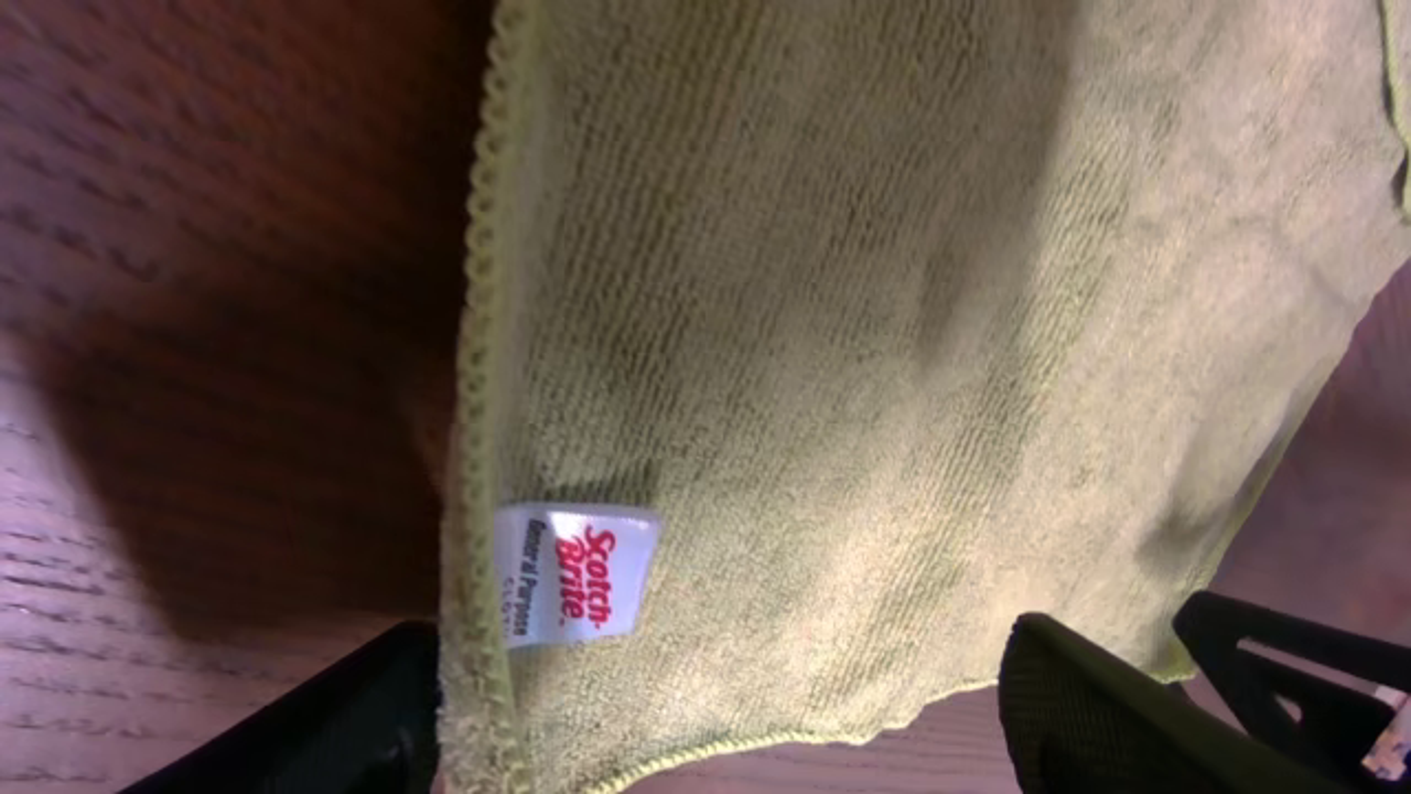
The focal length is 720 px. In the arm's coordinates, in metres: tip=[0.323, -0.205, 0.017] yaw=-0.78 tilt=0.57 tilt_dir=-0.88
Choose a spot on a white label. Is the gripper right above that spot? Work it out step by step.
White label: at (576, 550)
Spot straight below the gripper: (643, 573)
Error right in the image ≈ -0.009 m
Error up in the image ≈ 0.008 m
Image right, in the arm's axes = (cos(yaw), sin(yaw)) = (cos(-0.78), sin(-0.78)) = (0.711, -0.703)
Image up, in the arm's axes = (-sin(yaw), cos(yaw)) = (0.703, 0.711)
Move = error right * image right + error up * image up = -0.009 * (0.711, -0.703) + 0.008 * (0.703, 0.711) = (-0.001, 0.012) m
New position = tip + move = (0.323, -0.205) + (-0.001, 0.012) = (0.322, -0.193) m
Length of the move = sqrt((-0.001)^2 + 0.012^2) = 0.012 m
Lined up (within 0.02 m)? 0.012 < 0.02, so yes
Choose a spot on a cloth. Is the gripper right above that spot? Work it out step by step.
Cloth: at (929, 267)
Spot straight below the gripper: (643, 573)
Error right in the image ≈ 0.062 m
Error up in the image ≈ 0.035 m
Image right, in the arm's axes = (cos(yaw), sin(yaw)) = (cos(-0.78), sin(-0.78)) = (0.711, -0.703)
Image up, in the arm's axes = (-sin(yaw), cos(yaw)) = (0.703, 0.711)
Move = error right * image right + error up * image up = 0.062 * (0.711, -0.703) + 0.035 * (0.703, 0.711) = (0.069, -0.019) m
New position = tip + move = (0.323, -0.205) + (0.069, -0.019) = (0.392, -0.224) m
Length of the move = sqrt(0.069^2 + (-0.019)^2) = 0.072 m
Lined up (within 0.02 m)? 0.072 >= 0.02, so no
